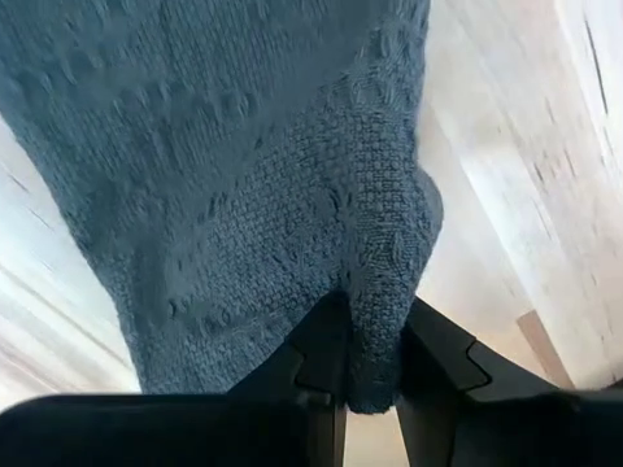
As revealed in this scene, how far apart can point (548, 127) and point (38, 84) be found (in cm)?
14.8

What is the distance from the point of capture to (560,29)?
0.119 m

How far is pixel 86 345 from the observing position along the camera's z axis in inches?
5.87

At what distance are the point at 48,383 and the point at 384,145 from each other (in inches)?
5.81

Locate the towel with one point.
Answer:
[242, 170]

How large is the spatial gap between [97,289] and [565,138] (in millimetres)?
161

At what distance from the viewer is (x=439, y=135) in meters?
0.128

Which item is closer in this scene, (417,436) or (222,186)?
(417,436)

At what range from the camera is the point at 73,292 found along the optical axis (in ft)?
0.459

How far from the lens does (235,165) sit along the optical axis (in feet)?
0.369

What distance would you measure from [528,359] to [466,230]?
7.3 cm

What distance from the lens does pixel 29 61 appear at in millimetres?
110

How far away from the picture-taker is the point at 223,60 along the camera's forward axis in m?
0.112

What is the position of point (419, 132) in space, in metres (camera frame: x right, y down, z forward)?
(0.033, -0.031, 0.127)

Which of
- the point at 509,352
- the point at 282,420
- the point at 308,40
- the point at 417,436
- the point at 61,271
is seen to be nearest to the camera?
the point at 282,420

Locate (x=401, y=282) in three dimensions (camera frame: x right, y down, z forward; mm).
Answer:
(19, 10, 89)

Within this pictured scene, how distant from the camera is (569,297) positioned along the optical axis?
0.161 meters

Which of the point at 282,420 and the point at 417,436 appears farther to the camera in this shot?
the point at 417,436
